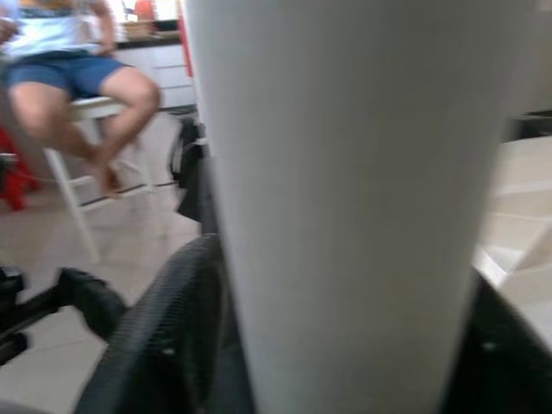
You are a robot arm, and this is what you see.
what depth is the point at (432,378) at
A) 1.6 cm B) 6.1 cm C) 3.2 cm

B

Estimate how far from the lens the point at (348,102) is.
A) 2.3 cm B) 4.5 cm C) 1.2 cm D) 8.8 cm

B

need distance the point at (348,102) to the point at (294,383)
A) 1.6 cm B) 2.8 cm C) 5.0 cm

C

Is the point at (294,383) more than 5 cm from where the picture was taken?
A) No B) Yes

B

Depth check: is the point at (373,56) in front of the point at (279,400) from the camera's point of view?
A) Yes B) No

A

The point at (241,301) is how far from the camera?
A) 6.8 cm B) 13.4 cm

A

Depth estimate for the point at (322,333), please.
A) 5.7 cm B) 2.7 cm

A

